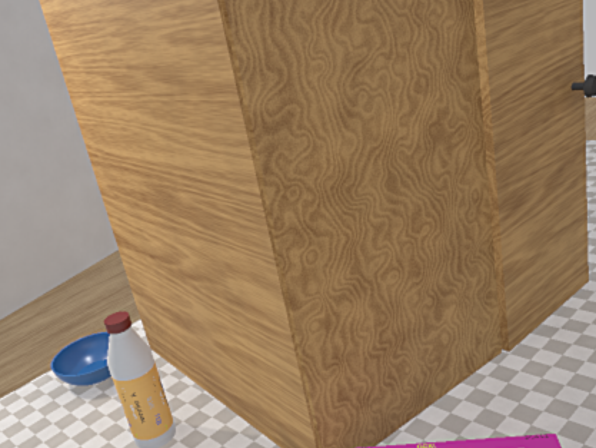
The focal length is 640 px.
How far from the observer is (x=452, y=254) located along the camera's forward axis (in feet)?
2.40

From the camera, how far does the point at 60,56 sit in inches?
32.41

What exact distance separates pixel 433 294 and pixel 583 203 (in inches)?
12.13

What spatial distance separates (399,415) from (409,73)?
0.37m

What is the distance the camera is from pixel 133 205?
0.82m

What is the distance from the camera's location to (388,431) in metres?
0.72

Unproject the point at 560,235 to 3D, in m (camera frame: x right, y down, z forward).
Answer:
(0.342, 0.015, 0.867)

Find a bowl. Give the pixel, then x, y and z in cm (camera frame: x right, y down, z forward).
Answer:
(83,361), at (-33.4, 21.4, 97.9)

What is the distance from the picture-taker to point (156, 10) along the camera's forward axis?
1.911 ft

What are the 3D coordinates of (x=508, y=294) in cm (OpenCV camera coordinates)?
(25.4, 8.5, 79.9)

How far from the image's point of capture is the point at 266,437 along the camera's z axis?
0.76 metres

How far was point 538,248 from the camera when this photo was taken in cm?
83.2

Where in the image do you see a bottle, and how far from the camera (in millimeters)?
(137, 384), 737 millimeters

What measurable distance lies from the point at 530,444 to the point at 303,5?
45.4cm

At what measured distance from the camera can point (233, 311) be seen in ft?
2.28
